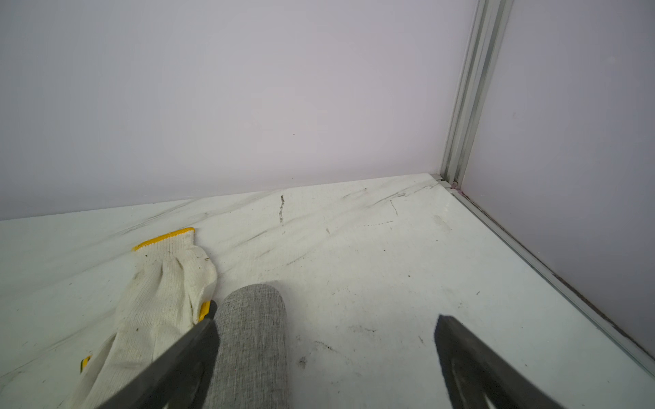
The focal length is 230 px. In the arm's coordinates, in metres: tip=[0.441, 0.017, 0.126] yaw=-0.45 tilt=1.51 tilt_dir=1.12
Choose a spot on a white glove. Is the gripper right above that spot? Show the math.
White glove: pixel (171, 286)
Where the gripper would land: below the image
Error right in the image ≈ -0.160 m
Error up in the image ≈ 0.107 m
Image right, in the arm's axes = (cos(yaw), sin(yaw)) = (cos(-0.45), sin(-0.45)) = (0.900, -0.435)
Image up, in the arm's axes = (-sin(yaw), cos(yaw)) = (0.435, 0.900)
Move = error right × image right + error up × image up = -0.160 × (0.900, -0.435) + 0.107 × (0.435, 0.900) = (-0.097, 0.166) m
New position = tip + move = (0.441, 0.017) + (-0.097, 0.166) = (0.344, 0.183) m
Distance to move = √((-0.097)² + 0.166²) = 0.192 m
Lined up (within 0.02 m)? 0.192 ≥ 0.02, so no
